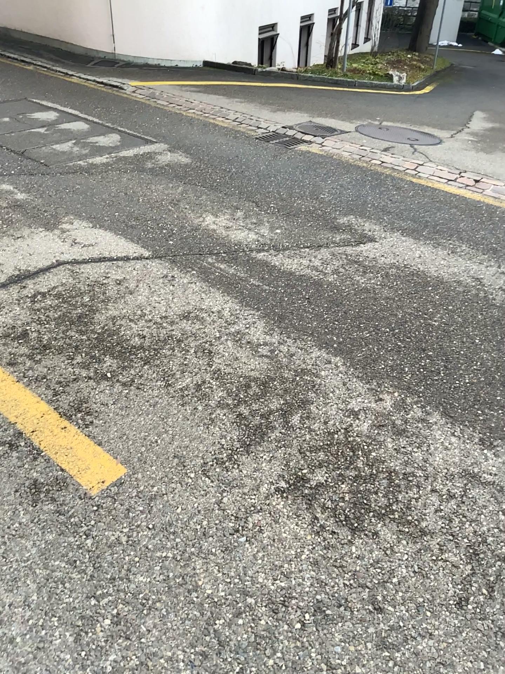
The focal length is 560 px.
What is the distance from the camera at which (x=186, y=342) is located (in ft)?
8.91

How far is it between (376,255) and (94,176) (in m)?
2.40

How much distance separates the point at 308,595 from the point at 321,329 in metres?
1.47

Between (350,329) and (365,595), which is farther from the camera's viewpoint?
(350,329)

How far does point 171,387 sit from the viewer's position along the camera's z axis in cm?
244

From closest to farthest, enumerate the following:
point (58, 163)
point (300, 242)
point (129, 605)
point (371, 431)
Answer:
point (129, 605)
point (371, 431)
point (300, 242)
point (58, 163)

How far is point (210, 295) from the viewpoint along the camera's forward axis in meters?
3.11

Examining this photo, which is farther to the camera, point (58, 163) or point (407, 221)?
point (58, 163)

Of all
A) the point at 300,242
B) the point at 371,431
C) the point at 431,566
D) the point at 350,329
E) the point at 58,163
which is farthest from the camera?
the point at 58,163

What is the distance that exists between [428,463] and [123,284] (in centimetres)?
188

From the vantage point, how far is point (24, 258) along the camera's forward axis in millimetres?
3320

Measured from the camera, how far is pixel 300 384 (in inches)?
98.8

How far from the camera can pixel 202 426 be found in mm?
2256

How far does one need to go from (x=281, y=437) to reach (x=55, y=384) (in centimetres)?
99

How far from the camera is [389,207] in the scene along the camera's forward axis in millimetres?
4438

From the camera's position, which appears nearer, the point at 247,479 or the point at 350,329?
the point at 247,479

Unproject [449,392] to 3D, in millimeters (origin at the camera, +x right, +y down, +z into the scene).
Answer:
(898, 283, 2531)

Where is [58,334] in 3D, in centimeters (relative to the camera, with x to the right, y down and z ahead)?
(-94, 2, 270)

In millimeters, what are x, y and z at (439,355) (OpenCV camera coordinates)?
(931, 127, 2770)

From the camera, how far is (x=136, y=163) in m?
4.93

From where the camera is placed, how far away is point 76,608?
1.59 m

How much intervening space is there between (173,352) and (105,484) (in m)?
0.82

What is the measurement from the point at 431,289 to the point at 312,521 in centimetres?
191
